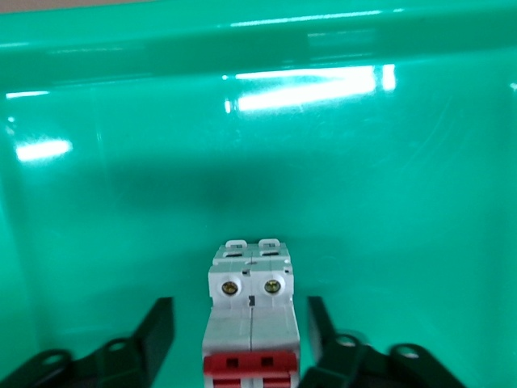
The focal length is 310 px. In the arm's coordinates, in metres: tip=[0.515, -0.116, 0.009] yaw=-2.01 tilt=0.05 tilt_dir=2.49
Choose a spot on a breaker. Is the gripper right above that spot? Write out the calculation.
Breaker: at (250, 323)
Going straight down, the gripper lands at: (241, 299)
Offset right in the image ~ 0.007 m
Offset up in the image ~ 0.018 m (measured parallel to the ground, though from here the point appears below the landing spot)
Image right, in the arm's axes = (cos(yaw), sin(yaw)) = (cos(-2.01), sin(-2.01)) = (-0.425, -0.905)
Image up, in the arm's axes = (-sin(yaw), cos(yaw)) = (0.905, -0.425)
Move = offset right * image right + offset up * image up = 0.007 * (-0.425, -0.905) + 0.018 * (0.905, -0.425) = (0.013, -0.014) m
New position = tip + move = (0.515, -0.116) + (0.013, -0.014) = (0.528, -0.130) m
Length of the move = sqrt(0.013**2 + (-0.014)**2) = 0.019 m
Lined up (within 0.02 m)? 0.019 < 0.02, so yes
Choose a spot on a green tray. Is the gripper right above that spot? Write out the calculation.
Green tray: at (339, 162)
Going straight down, the gripper lands at: (241, 299)
Offset right in the image ~ 0.053 m
Offset up in the image ~ 0.076 m
Image right, in the arm's axes = (cos(yaw), sin(yaw)) = (cos(-2.01), sin(-2.01)) = (-0.425, -0.905)
Image up, in the arm's axes = (-sin(yaw), cos(yaw)) = (0.905, -0.425)
Move = offset right * image right + offset up * image up = 0.053 * (-0.425, -0.905) + 0.076 * (0.905, -0.425) = (0.046, -0.080) m
New position = tip + move = (0.515, -0.116) + (0.046, -0.080) = (0.561, -0.196) m
Length of the move = sqrt(0.046**2 + (-0.080)**2) = 0.092 m
Lined up (within 0.02 m)? 0.092 >= 0.02, so no
